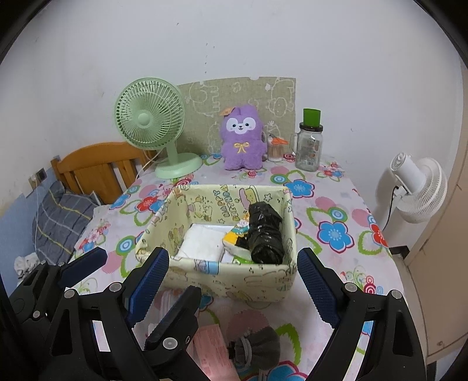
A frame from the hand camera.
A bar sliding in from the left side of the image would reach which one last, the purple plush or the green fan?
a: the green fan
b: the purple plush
b: the purple plush
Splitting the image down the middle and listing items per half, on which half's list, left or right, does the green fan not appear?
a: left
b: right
b: right
